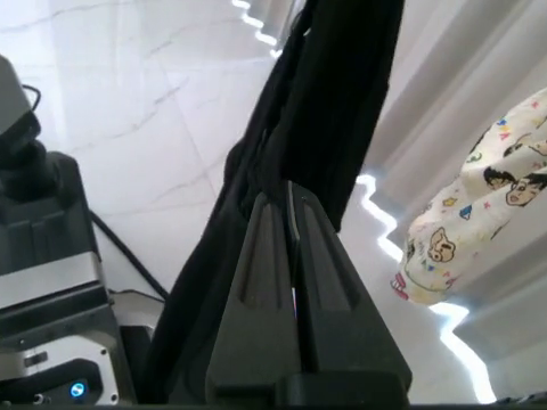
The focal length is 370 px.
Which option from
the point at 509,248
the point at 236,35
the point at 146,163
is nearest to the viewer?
the point at 509,248

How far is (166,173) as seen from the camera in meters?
1.342

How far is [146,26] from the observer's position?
1.821m

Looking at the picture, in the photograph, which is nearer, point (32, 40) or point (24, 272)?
point (24, 272)

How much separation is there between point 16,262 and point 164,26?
1.688 metres

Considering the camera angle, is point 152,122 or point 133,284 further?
point 152,122

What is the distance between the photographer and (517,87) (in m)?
0.973

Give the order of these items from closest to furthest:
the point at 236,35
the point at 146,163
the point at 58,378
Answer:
the point at 58,378 < the point at 146,163 < the point at 236,35

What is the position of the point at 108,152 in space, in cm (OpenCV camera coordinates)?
(-60.5, -19.5, 132.1)

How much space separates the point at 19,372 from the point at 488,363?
1219 millimetres

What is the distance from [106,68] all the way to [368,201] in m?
1.257

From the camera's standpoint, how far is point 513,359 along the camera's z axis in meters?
1.065

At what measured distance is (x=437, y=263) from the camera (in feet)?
1.923

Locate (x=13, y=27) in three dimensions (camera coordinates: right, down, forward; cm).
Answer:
(-117.1, -79.8, 157.4)

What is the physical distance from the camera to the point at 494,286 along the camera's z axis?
108.5cm

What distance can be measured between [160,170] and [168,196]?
12.1 cm

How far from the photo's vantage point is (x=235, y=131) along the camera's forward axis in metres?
1.550

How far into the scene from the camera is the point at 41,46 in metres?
1.551

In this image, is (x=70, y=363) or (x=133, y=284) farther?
(x=133, y=284)

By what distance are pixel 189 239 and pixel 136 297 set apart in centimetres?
41.5

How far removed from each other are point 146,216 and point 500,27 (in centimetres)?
116.6

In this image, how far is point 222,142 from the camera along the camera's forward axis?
1.500 meters

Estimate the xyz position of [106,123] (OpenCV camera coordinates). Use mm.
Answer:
(-648, -317, 1394)
